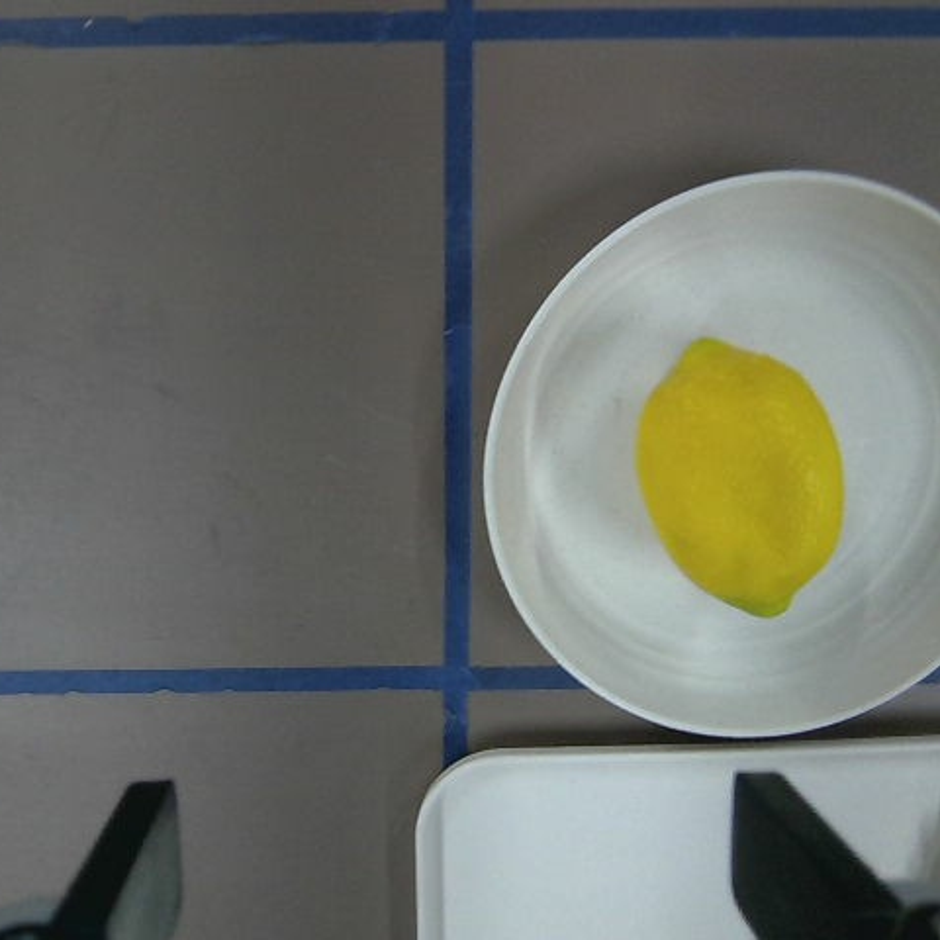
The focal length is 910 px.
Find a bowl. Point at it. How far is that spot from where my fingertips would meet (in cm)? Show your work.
Where the fingertips would meet: at (448, 798), depth ≈ 16.0 cm
Bowl: at (829, 273), depth ≈ 31.9 cm
Forward = object depth - fingertip depth = 31.9 - 16.0 = 15.9 cm
Right of the fingertips ≈ 14.5 cm
Down from the fingertips ≈ -12.7 cm
Straight-line distance = sqrt(forward^2 + right^2 + down^2) = sqrt(15.9^2 + 14.5^2 + (-12.7)^2) = 25.0 cm
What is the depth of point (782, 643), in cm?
34.8
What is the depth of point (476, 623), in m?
0.352
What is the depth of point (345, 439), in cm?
33.8
